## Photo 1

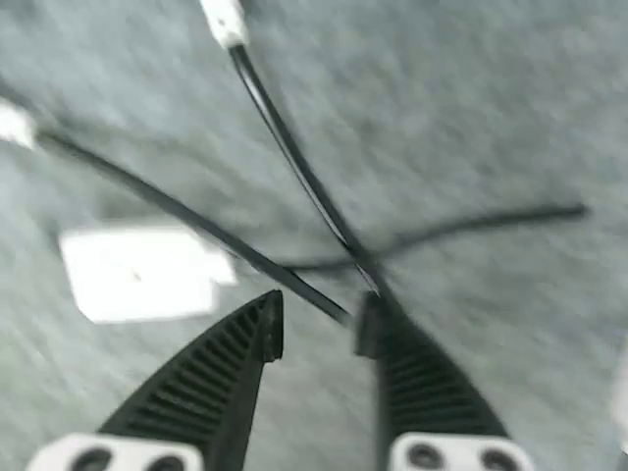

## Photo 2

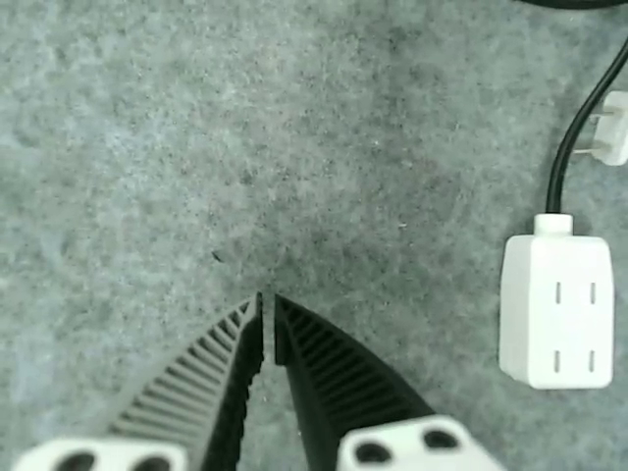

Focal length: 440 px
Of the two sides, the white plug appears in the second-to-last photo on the left.
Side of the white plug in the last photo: right.
